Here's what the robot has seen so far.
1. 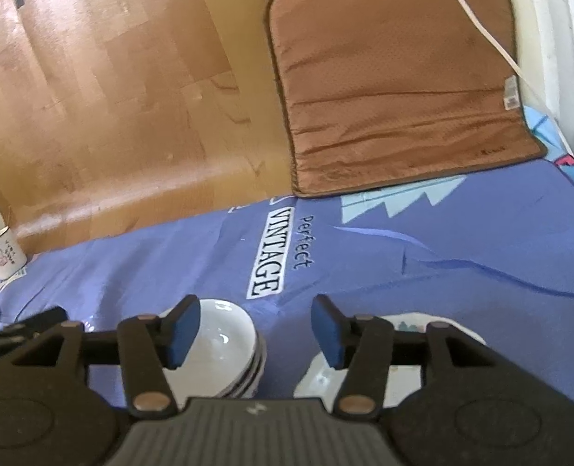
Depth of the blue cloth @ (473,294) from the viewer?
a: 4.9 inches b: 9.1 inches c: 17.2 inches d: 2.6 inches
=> b
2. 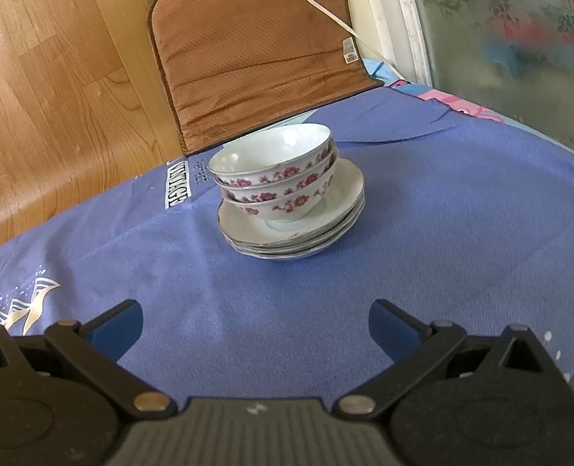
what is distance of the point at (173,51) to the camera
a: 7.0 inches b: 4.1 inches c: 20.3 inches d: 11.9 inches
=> c
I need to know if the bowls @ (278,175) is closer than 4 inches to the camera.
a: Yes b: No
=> b
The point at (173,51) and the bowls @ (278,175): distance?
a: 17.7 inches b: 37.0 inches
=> a
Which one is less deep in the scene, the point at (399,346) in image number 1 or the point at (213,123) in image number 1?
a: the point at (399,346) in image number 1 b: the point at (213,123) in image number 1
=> a
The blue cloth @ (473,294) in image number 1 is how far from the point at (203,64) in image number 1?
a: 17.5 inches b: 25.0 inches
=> a
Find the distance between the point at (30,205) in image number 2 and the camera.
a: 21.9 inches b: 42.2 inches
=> a
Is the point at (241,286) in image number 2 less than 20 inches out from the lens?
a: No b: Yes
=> b
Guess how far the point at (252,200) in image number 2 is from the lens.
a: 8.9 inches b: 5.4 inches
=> a
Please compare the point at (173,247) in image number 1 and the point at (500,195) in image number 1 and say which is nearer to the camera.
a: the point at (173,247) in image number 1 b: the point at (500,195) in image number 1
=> b
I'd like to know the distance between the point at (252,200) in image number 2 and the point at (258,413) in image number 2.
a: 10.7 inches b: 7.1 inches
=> b
